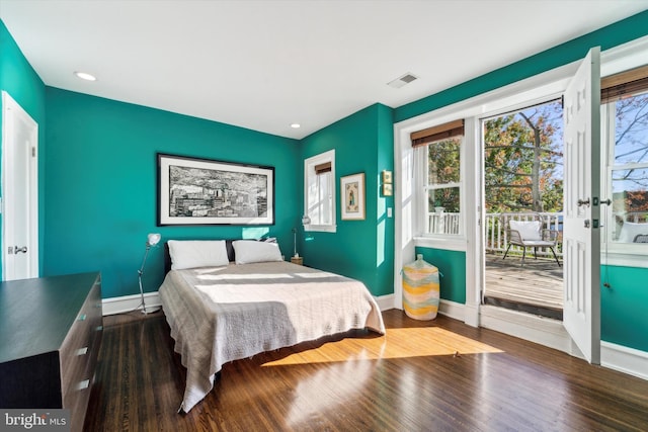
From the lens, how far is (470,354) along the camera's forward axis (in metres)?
2.36

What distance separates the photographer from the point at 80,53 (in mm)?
2426

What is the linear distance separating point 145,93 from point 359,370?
3.68m

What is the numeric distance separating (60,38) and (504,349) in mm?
4551

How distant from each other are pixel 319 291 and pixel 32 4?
9.56 ft

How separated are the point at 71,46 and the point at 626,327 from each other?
494cm

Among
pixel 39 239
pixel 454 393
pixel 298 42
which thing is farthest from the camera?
pixel 39 239

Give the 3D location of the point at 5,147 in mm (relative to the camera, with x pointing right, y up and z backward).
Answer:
(-2434, 526, -2115)

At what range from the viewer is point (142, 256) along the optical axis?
357 cm

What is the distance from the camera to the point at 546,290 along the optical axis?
370 centimetres

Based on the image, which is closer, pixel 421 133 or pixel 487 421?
pixel 487 421

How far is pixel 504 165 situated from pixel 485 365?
17.4 ft

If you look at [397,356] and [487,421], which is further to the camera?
[397,356]

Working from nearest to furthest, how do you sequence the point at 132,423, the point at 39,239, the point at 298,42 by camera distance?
the point at 132,423, the point at 298,42, the point at 39,239

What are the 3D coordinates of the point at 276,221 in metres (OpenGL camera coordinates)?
(-0.81, -0.09, -4.74)

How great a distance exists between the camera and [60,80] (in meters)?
2.92

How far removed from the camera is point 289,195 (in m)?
4.89

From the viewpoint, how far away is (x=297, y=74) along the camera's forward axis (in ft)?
9.14

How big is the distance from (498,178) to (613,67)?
440 cm

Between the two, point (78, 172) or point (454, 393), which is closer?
point (454, 393)

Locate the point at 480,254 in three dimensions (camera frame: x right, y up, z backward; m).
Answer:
(1.72, -0.42, -3.04)

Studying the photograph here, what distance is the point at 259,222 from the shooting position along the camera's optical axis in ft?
14.8

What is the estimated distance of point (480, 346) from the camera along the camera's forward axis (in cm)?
251
